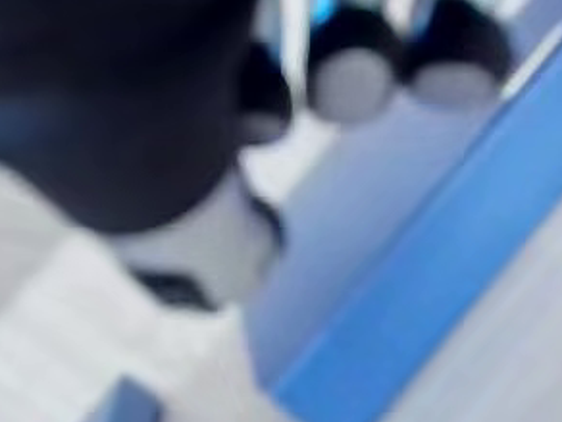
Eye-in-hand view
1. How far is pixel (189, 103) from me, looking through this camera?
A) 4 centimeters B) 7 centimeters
B
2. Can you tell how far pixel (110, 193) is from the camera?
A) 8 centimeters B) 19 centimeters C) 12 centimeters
A
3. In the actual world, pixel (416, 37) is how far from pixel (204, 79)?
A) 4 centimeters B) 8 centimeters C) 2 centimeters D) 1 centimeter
B
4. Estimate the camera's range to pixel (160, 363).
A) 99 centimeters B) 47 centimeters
B
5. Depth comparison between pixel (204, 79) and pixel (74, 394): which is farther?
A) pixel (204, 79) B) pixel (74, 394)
B
